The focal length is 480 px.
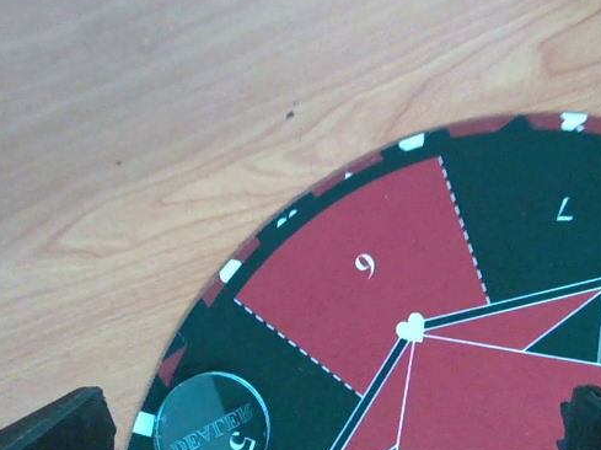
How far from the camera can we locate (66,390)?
26.9cm

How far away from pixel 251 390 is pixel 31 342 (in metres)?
0.128

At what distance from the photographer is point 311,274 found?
0.268 metres

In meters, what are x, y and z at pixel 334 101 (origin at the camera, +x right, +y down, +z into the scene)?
(0.021, -0.073, 0.287)

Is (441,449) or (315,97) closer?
(441,449)

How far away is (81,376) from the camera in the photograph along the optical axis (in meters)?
0.269

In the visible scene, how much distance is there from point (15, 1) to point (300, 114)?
19.3 centimetres

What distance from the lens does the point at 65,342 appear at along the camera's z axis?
0.273 meters

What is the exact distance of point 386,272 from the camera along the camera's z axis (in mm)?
266

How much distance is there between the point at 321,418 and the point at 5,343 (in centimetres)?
18.2

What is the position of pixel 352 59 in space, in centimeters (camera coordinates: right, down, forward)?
(3.1, -9.9, 29.1)

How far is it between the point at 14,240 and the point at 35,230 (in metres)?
0.013

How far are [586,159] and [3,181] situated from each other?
13.46 inches

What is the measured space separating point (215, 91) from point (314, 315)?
0.474 feet

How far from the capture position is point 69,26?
1.004ft

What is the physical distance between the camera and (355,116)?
28.5 centimetres

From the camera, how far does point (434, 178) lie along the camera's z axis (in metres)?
0.273

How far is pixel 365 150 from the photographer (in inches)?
11.08

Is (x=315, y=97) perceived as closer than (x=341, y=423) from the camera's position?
No

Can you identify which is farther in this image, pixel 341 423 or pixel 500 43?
pixel 500 43

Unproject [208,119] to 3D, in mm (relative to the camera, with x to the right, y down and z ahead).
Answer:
(-54, -62, 290)
